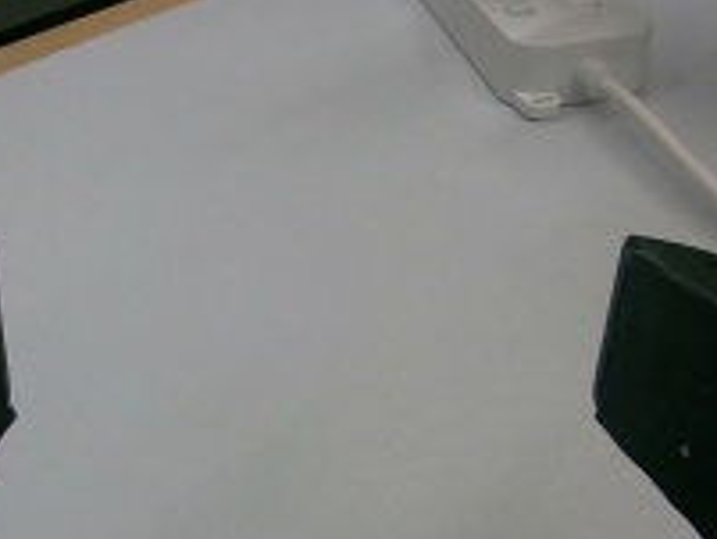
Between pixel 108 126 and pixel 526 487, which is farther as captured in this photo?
pixel 108 126

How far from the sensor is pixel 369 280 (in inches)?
11.56

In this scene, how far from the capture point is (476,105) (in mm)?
401

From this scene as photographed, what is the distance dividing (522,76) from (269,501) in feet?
0.815

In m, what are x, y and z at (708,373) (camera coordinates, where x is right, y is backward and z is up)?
(0.039, -0.092, -0.012)

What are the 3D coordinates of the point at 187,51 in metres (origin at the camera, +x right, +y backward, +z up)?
(-0.108, -0.481, 0.136)

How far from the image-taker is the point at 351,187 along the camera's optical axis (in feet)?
1.130

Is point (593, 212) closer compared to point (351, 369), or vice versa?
point (351, 369)

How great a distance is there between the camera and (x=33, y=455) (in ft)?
0.753

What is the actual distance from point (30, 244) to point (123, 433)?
0.124m

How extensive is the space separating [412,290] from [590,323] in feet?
0.200

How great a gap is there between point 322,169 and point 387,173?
2.9 cm

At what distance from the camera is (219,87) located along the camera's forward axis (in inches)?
17.07

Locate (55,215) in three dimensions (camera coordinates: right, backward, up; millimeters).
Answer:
(-137, -337, 24)

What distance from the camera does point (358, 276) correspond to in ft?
0.972

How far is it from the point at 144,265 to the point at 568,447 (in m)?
0.172

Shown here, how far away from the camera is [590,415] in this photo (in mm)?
240

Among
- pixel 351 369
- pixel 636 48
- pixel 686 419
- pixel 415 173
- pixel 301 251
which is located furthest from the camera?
pixel 636 48

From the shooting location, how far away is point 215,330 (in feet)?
0.899

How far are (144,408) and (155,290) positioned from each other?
0.200 feet

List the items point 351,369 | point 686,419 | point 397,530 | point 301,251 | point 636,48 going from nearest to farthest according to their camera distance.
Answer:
point 686,419, point 397,530, point 351,369, point 301,251, point 636,48

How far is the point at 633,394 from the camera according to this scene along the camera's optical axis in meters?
0.104

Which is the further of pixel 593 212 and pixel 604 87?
pixel 604 87
